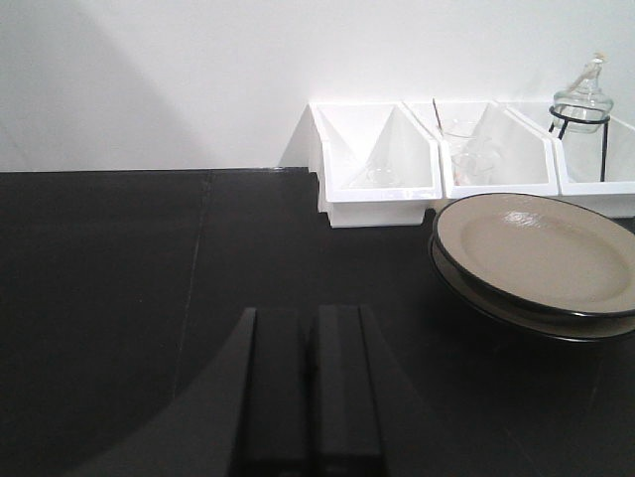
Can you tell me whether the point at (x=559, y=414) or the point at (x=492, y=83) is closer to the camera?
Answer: point at (x=559, y=414)
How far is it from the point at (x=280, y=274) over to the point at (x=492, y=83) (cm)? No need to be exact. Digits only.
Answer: 49
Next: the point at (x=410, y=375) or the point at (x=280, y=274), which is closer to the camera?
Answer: point at (x=410, y=375)
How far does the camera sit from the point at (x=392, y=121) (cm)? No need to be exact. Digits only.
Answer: 79
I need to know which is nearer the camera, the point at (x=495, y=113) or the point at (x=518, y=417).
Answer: point at (x=518, y=417)
